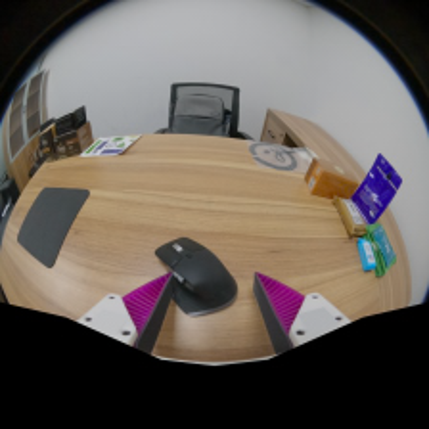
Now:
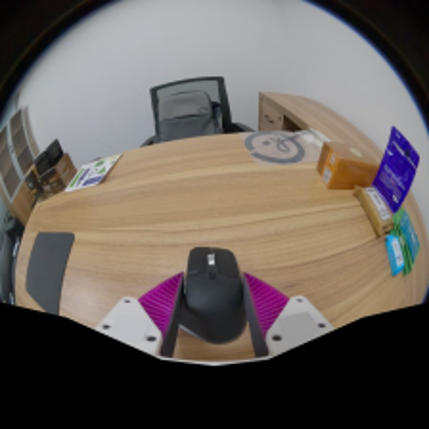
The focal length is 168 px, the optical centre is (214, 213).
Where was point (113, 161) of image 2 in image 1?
[133, 140]
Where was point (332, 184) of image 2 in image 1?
[314, 191]
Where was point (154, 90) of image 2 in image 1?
[174, 87]
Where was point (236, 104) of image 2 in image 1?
[244, 115]
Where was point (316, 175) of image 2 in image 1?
[304, 182]
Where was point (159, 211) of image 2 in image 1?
[176, 184]
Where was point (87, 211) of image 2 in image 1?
[105, 174]
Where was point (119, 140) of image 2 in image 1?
[127, 126]
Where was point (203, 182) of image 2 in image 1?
[214, 170]
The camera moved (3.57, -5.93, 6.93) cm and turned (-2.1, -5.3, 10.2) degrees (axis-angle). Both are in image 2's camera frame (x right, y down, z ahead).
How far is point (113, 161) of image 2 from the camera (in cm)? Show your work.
Match in image 1: (133, 140)
Lens distortion: too large to triangulate
Estimated depth ≈ 42.0 cm
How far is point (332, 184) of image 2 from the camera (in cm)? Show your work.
Match in image 1: (314, 191)
Lens distortion: too large to triangulate
Estimated depth ≈ 27.3 cm
